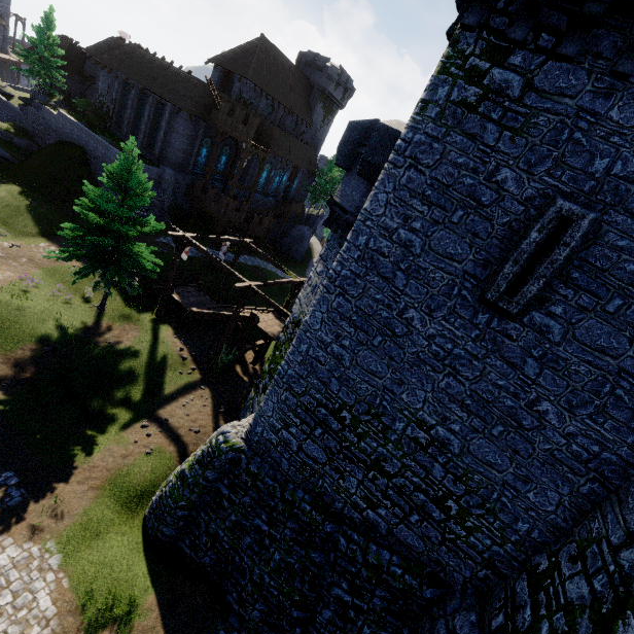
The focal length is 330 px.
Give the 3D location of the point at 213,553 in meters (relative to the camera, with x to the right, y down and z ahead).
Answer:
(-3.73, 8.54, 11.96)

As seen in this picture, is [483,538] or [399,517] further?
[399,517]

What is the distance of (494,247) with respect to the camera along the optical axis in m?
7.20

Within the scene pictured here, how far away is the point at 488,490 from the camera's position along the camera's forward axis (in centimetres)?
801

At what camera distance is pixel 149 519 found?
1281 cm

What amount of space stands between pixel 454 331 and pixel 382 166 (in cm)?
664

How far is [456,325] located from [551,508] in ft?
15.2

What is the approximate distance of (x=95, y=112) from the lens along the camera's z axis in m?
39.6

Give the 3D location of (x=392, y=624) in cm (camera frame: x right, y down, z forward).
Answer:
(212, 858, 917)

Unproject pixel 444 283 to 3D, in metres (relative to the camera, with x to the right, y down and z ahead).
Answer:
(3.04, -0.80, 7.81)

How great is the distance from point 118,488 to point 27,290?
1500 centimetres

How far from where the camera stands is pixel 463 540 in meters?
8.48

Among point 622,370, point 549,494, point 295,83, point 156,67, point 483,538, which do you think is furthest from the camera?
point 295,83

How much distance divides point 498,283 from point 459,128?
11.6 ft

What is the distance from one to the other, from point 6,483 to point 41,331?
9088 millimetres

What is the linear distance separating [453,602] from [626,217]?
9782mm

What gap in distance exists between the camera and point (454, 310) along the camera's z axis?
779 centimetres

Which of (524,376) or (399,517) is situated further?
(399,517)

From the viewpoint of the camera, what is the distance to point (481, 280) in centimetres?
742

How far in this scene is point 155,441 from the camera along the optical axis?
16137 millimetres

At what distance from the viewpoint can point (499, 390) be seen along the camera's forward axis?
7.56m

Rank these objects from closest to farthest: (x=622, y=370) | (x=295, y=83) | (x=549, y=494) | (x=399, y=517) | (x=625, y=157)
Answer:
(x=625, y=157), (x=622, y=370), (x=549, y=494), (x=399, y=517), (x=295, y=83)

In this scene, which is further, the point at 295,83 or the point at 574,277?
the point at 295,83
